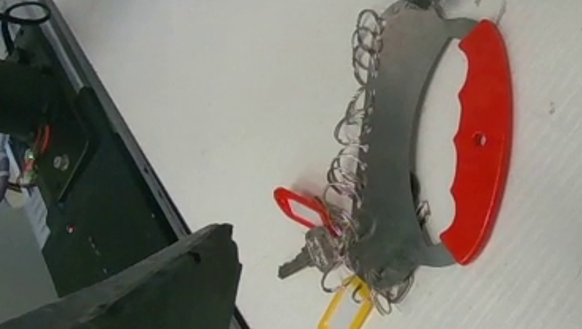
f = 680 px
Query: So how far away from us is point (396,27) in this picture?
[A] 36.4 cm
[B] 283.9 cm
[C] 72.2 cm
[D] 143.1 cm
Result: [A] 36.4 cm
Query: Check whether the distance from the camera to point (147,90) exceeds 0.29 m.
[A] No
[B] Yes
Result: [B] Yes
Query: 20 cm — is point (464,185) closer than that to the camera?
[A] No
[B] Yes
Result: [A] No
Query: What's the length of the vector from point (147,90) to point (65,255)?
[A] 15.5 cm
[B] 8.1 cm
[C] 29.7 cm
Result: [A] 15.5 cm
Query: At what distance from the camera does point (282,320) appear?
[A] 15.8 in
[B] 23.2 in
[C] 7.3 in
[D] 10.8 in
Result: [A] 15.8 in
